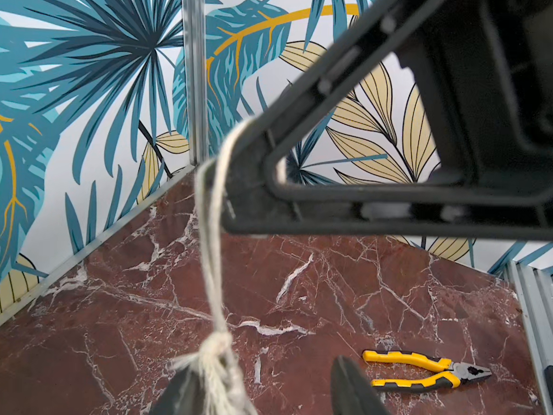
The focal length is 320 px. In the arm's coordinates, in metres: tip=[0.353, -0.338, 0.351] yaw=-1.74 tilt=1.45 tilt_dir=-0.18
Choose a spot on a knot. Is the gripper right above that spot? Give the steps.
Knot: pixel (217, 348)
Where the gripper would land: (266, 370)
Offset right in the picture ≈ -0.015 m
Offset up in the picture ≈ 0.006 m
Picture right, in the arm's axes = (cos(yaw), sin(yaw)) = (cos(-1.74), sin(-1.74)) = (-0.168, -0.986)
Picture up, in the arm's axes = (-sin(yaw), cos(yaw)) = (0.986, -0.168)
Move = offset right * picture right + offset up * picture up = -0.015 * (-0.168, -0.986) + 0.006 * (0.986, -0.168) = (0.008, 0.014) m
Goal = tip + move = (0.353, -0.338) + (0.008, 0.014) = (0.361, -0.324) m
Distance to move = sqrt(0.008^2 + 0.014^2) = 0.016 m
Lined up (within 0.02 m)? 0.016 < 0.02, so yes
